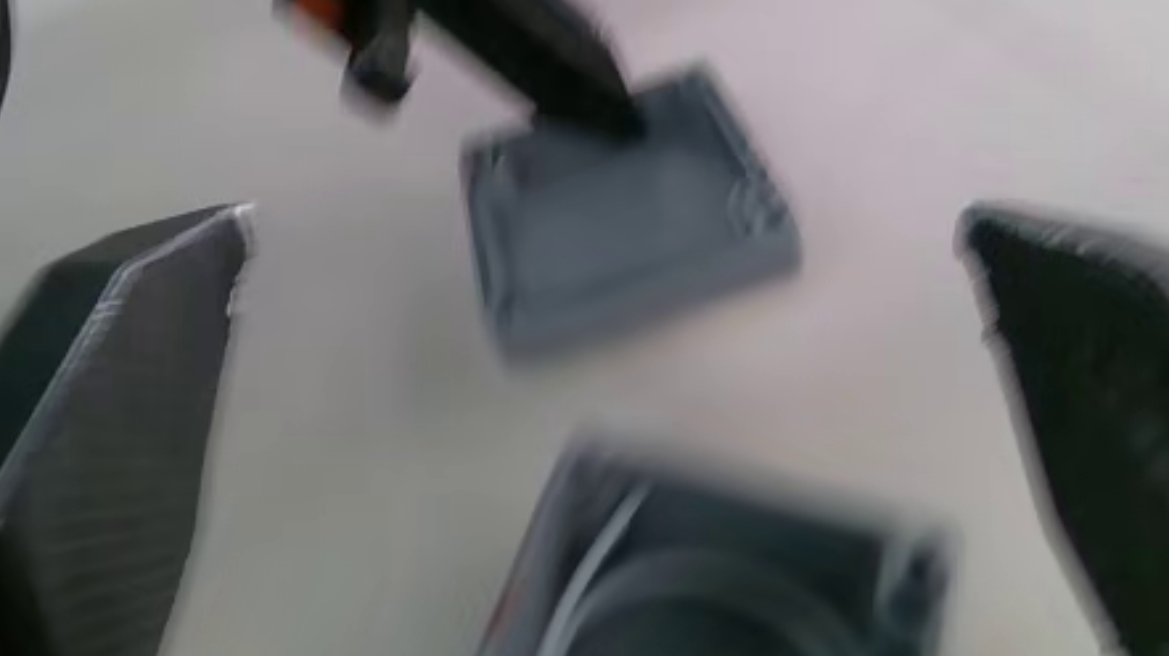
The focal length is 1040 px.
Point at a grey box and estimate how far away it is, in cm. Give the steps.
Pixel: (601, 236)
Opposite edges: (476, 262), (762, 166)
Size in the image = sqrt((762 - 476)^2 + (262 - 166)^2) = 302 px
Actual size: about 7.6 cm
Depth = focal length * actual size / size in the image = 1040 * 7.6 / 302 = 26.2 cm
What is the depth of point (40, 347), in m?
0.07
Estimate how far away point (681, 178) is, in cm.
26.8
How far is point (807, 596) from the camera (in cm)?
18.2
